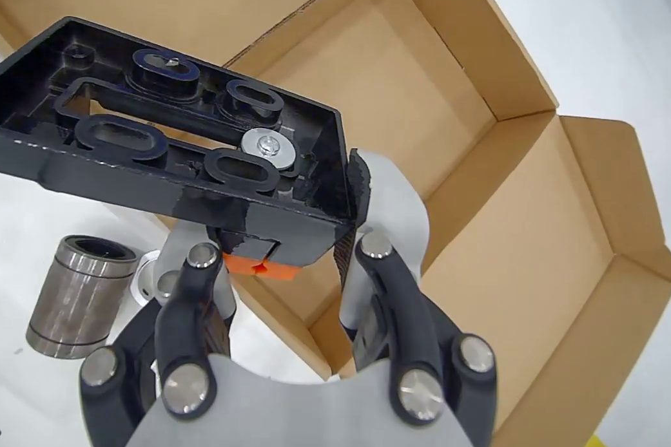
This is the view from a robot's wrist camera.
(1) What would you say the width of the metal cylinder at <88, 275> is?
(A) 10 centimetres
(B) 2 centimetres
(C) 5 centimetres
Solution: C
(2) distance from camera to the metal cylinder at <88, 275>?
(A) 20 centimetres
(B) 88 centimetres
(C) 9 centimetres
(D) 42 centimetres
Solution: A
